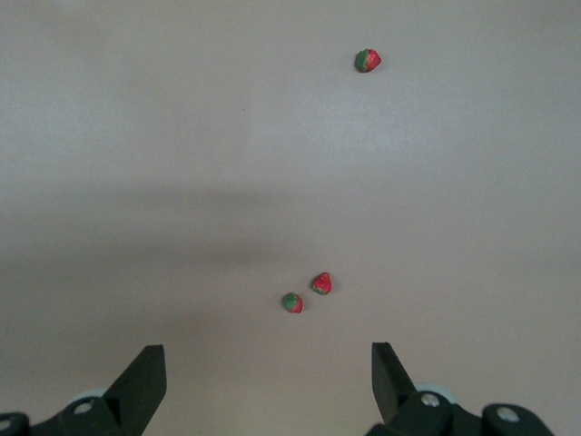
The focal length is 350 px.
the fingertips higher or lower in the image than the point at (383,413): higher
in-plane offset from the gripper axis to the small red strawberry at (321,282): right by 6.4 cm; down by 9.8 cm
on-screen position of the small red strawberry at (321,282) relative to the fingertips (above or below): above
